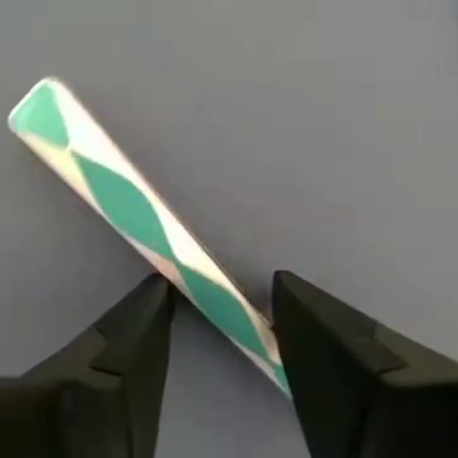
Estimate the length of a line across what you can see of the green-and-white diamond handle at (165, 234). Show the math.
Real size ≈ 7.9 cm
Edges: (26, 95), (276, 345)
Apparent size = √((276 − 26)² + (345 − 95)²) = 354 px
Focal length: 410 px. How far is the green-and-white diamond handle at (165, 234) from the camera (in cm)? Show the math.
Depth = focal length × real size ÷ apparent size = 410 × 7.9 ÷ 354 = 9.1 cm
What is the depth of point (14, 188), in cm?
10.4
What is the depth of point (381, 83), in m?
0.11
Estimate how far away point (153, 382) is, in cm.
8.6
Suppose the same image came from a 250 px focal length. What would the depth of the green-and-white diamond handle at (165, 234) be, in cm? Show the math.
Depth = focal length × real size ÷ apparent size = 250 × 7.9 ÷ 354 = 5.6 cm
